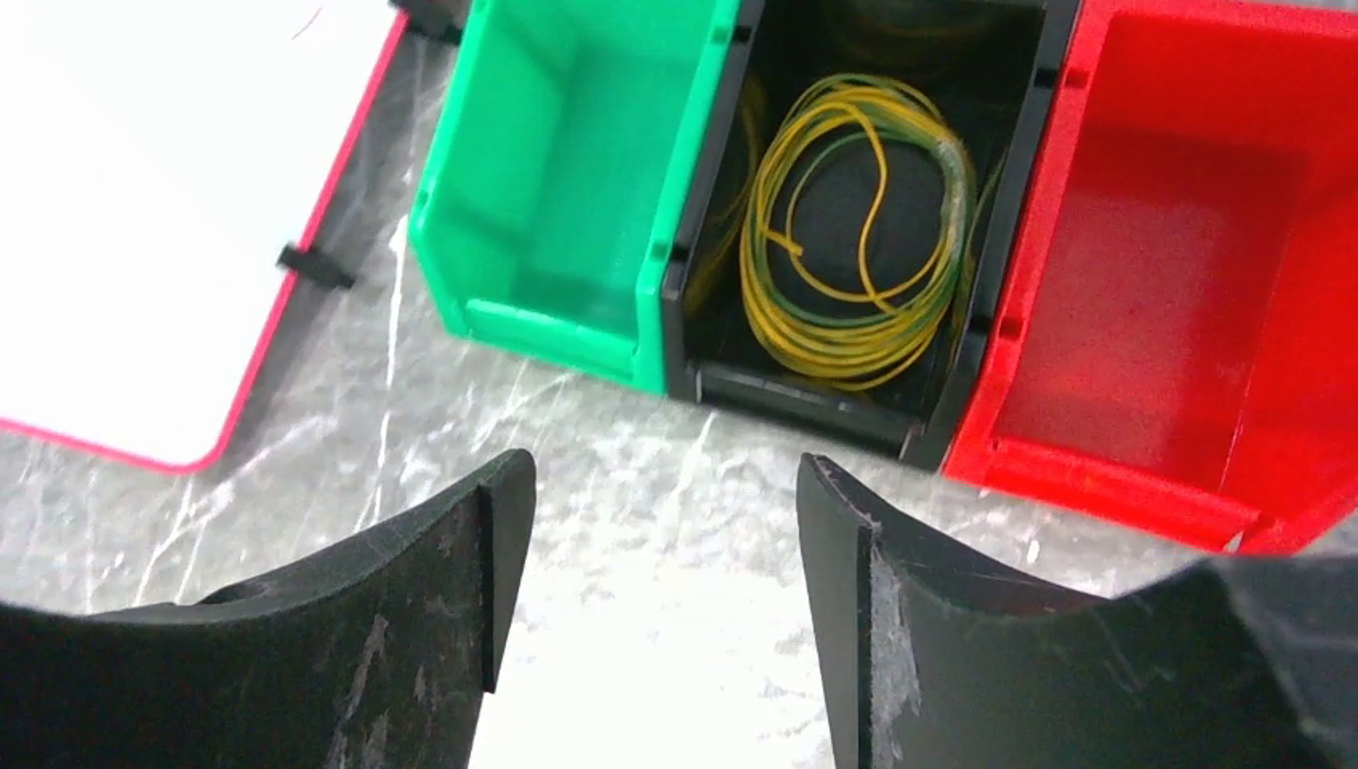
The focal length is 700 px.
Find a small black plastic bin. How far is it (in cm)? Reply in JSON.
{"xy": [982, 68], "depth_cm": 28.9}
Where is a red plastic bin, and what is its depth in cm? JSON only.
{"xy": [1161, 415], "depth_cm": 28.9}
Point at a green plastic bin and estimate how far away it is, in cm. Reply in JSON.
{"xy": [582, 92], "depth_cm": 37.3}
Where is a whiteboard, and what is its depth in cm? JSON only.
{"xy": [181, 103], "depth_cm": 34.9}
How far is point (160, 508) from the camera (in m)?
0.43
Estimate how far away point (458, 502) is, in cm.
10.9
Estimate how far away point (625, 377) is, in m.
0.32
